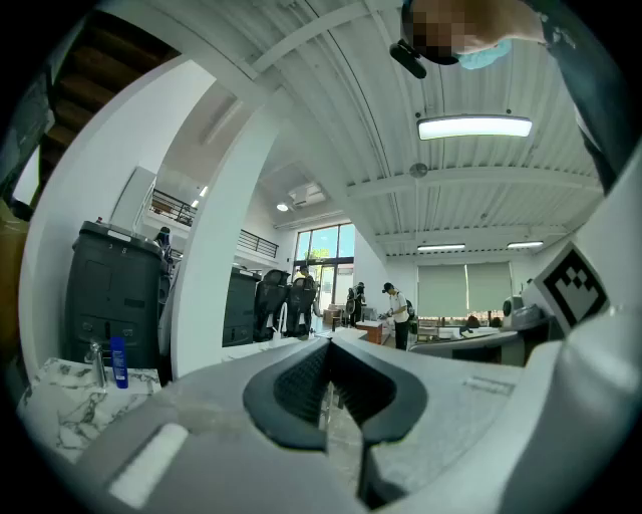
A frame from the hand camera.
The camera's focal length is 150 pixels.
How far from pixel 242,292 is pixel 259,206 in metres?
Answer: 6.86 meters
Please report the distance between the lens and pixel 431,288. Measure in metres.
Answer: 4.50 meters
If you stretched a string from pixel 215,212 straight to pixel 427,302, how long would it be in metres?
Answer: 5.83 meters
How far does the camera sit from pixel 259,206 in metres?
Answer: 6.75 meters
